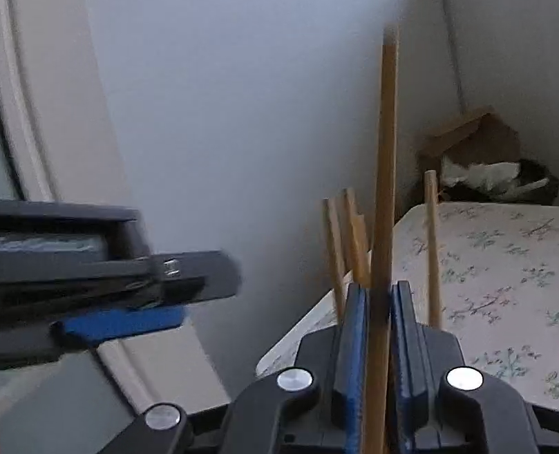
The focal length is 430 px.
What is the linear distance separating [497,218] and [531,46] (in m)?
0.500

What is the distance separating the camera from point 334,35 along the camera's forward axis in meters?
0.607

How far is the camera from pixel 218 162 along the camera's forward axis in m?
0.501

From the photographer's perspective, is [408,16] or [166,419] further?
[408,16]

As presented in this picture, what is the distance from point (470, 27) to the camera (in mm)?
817

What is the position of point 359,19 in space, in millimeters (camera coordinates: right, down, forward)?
(122, -347, 644)

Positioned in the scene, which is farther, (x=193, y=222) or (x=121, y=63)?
(x=193, y=222)

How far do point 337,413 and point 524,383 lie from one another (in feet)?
0.921

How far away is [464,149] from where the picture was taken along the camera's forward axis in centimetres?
77.9

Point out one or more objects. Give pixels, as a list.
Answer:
- chopstick (387, 178)

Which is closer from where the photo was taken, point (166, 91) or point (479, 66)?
point (166, 91)

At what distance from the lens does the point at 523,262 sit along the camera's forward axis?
0.412m

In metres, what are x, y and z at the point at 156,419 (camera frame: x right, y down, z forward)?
(-0.025, 0.036, 0.074)

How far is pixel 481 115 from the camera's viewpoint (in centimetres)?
76.9

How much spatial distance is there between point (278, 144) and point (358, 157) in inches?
6.93

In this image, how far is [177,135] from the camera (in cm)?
45.8

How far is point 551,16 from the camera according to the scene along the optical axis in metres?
0.671

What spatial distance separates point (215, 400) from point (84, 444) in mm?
131
